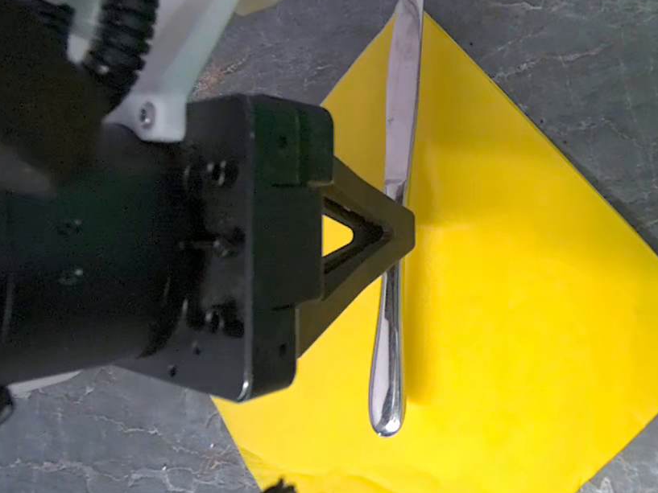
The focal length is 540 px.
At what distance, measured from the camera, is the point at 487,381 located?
0.22 metres

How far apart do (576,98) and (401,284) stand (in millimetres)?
107

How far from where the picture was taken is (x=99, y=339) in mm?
143

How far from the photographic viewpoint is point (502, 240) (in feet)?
0.72

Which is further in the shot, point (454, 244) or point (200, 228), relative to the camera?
point (454, 244)

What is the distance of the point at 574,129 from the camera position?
0.20m

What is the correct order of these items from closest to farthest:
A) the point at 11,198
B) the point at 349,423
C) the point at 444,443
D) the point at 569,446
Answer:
the point at 11,198, the point at 569,446, the point at 444,443, the point at 349,423

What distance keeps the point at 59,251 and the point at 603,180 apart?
0.17 m

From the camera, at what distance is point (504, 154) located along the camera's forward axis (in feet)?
0.72

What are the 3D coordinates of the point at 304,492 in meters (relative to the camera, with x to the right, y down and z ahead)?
(-0.007, 0.105, 0.271)

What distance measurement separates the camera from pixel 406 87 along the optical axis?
0.25m

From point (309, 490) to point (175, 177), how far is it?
172 mm

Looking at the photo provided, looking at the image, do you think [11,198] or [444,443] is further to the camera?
[444,443]

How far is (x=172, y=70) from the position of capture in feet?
0.48

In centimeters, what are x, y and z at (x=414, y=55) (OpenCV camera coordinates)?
(4.0, -8.2, 24.5)

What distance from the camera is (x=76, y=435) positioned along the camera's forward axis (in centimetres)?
36.5

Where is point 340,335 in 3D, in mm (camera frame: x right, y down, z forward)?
(8, 38, 263)

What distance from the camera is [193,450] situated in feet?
1.03

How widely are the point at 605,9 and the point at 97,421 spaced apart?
0.33m

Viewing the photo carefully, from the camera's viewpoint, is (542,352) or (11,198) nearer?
(11,198)

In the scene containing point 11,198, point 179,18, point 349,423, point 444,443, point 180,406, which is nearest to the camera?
point 11,198

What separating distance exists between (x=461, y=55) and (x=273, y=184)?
0.456 feet

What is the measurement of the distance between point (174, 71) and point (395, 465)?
0.17 m
